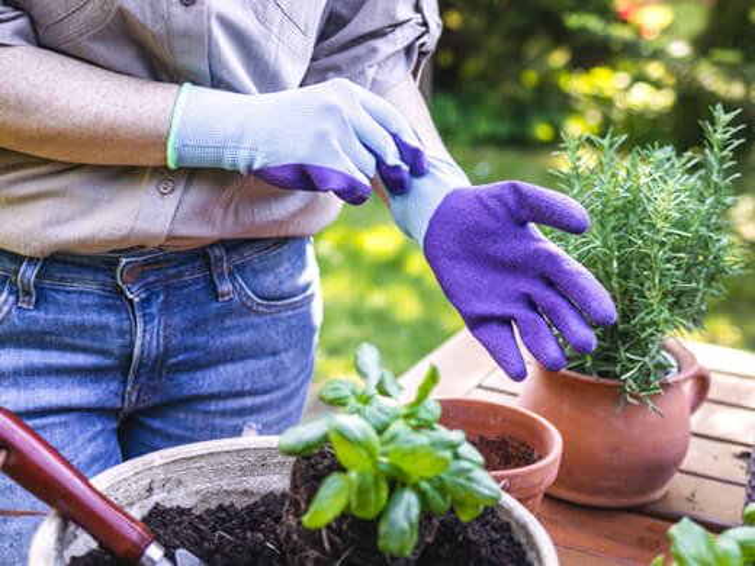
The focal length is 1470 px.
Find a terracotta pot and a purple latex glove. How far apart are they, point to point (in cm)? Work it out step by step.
Terracotta pot: at (616, 436), depth ~ 127.2 cm
Purple latex glove: at (507, 263), depth ~ 119.9 cm
Offset across the image ~ 17.9 cm
Depth offset = 127.2 - 119.9 = 7.3 cm
Straight-line distance = sqrt(offset across the image**2 + depth offset**2) = sqrt(17.9**2 + 7.3**2) = 19.3 cm
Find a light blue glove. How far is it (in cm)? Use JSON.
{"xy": [298, 137], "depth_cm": 114.4}
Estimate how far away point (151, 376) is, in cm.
127.2
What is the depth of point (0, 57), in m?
1.15
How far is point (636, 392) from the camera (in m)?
1.25
